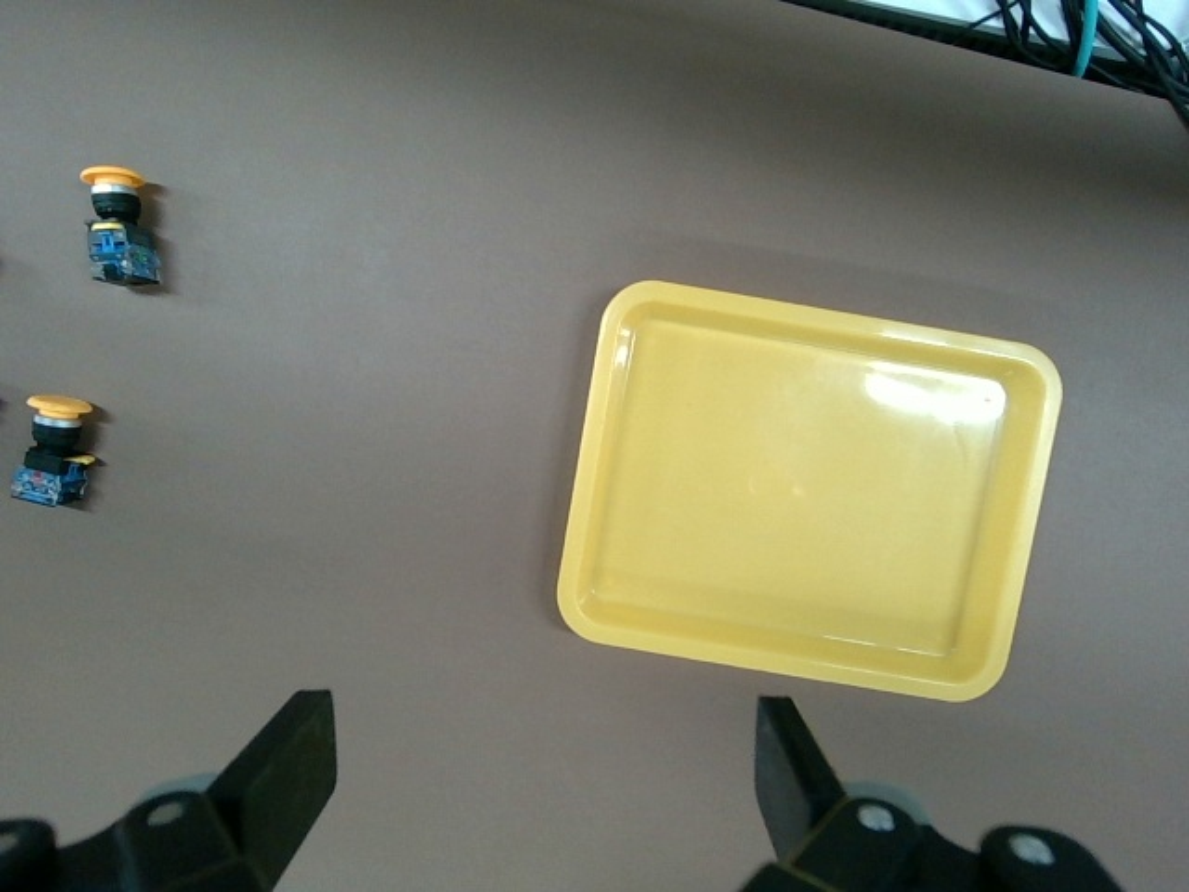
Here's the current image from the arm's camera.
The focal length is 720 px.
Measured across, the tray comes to thirteen inches.
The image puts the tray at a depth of twenty-one inches.
